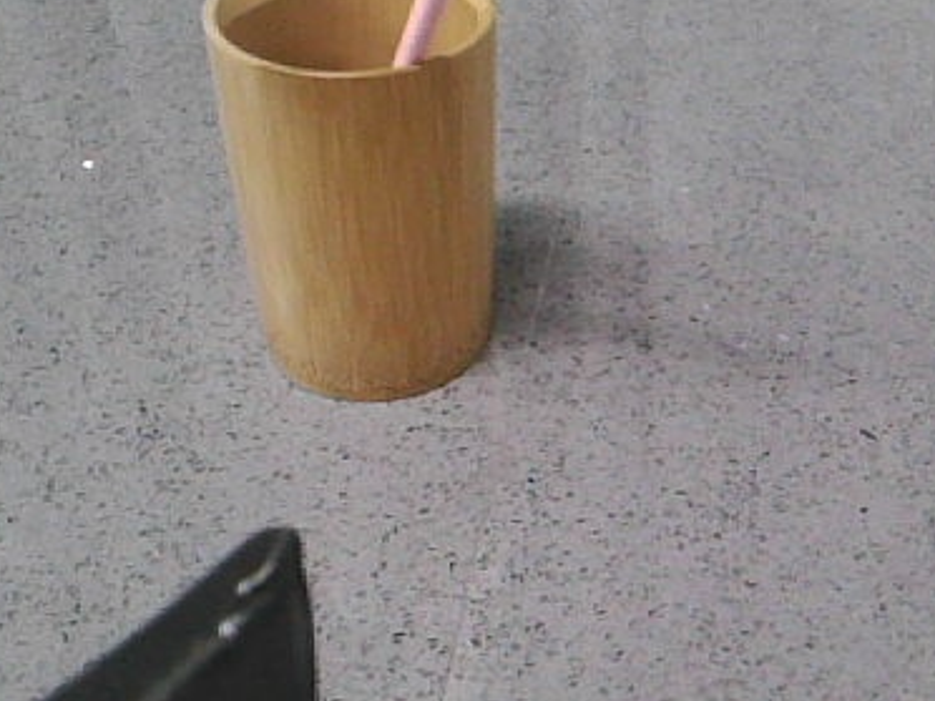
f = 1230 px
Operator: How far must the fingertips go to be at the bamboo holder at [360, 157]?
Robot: approximately 25.1 cm
